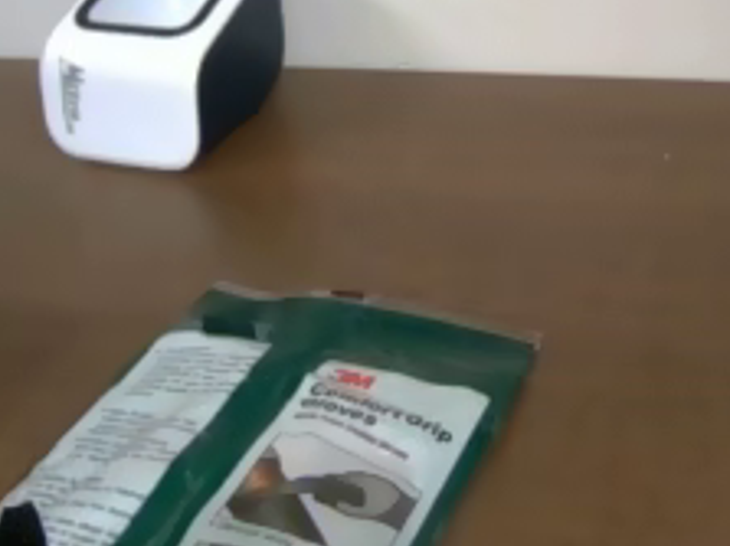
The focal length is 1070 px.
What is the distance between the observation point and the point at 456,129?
57.1 cm

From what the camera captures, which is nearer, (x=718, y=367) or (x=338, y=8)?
(x=718, y=367)

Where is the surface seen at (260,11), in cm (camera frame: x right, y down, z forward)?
(-5.4, -14.1, 57.9)

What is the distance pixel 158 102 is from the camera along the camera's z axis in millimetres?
535

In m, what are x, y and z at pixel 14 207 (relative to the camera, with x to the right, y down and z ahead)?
(-0.164, -0.032, 0.539)

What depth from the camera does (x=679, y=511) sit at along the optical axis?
325 mm

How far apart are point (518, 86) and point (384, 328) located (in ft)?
0.82

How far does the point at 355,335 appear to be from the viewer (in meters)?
0.41

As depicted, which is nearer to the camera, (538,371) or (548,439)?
(548,439)

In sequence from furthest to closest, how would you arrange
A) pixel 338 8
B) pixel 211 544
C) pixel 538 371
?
pixel 338 8, pixel 538 371, pixel 211 544

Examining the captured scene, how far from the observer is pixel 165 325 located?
0.44m

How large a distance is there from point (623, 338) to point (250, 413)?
0.14m

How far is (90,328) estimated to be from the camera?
44.5 centimetres

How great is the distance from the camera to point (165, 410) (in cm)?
37.1

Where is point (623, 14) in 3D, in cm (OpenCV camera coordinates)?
(14.9, -14.9, 59.0)

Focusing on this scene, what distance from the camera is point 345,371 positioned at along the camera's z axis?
1.250 ft

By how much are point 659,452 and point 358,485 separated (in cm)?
10.0

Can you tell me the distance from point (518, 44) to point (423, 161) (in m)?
0.13

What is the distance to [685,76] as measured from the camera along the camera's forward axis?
601 mm

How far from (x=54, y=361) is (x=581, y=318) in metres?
0.20

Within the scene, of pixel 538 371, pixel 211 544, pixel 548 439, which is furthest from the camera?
pixel 538 371

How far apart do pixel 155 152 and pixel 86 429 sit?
0.21 metres

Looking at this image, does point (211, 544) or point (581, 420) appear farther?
point (581, 420)
